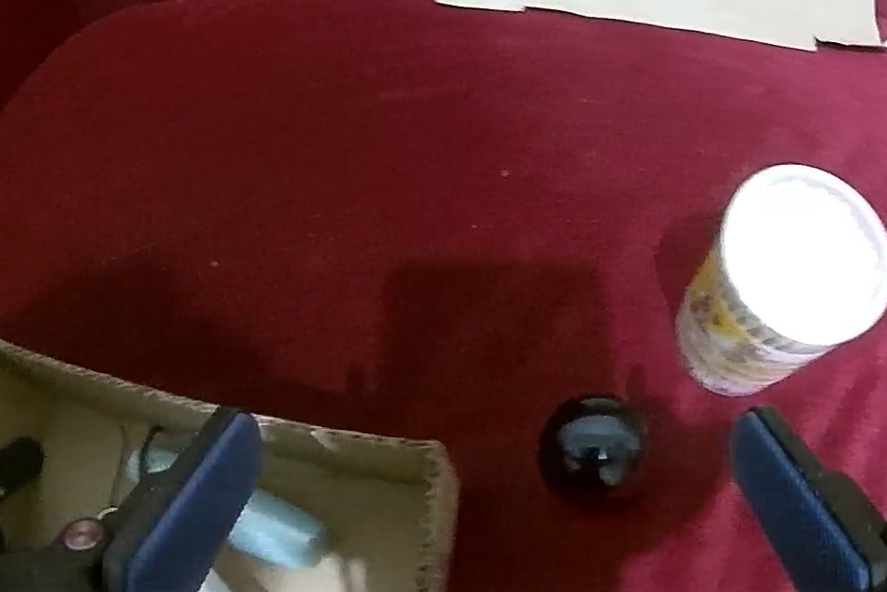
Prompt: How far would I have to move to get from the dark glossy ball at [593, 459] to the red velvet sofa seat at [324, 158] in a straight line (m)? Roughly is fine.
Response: about 0.20 m

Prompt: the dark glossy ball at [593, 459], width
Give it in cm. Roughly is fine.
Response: about 3 cm

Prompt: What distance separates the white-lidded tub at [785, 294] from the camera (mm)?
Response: about 156 mm

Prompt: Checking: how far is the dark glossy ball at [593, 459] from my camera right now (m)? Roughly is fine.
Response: about 0.17 m

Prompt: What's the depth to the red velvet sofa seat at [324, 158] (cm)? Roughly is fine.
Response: about 28 cm

